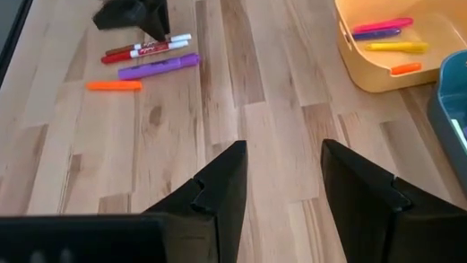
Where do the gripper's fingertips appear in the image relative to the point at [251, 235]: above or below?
above

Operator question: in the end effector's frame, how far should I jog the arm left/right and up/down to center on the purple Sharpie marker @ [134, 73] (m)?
0.196 m left; 0.056 m down

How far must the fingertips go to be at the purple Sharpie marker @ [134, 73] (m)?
0.378 m

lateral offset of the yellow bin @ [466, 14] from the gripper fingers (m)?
0.283 m right

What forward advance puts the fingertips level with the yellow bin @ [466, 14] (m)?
0.330 m

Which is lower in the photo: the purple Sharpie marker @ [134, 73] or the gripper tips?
the gripper tips

